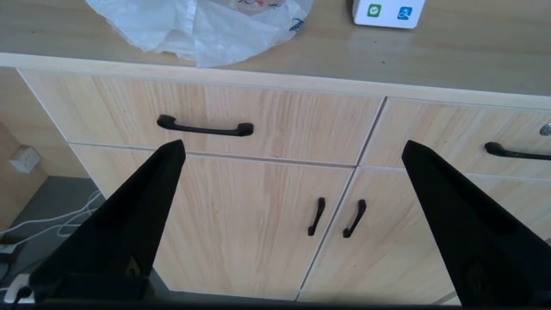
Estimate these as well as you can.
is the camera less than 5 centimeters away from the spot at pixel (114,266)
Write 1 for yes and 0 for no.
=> 0
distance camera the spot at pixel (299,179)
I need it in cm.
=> 47.0 centimeters
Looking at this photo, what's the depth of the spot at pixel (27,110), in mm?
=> 1020 millimeters
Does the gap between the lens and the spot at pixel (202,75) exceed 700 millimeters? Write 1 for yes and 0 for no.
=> 0
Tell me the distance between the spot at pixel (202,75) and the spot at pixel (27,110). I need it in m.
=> 1.060 meters
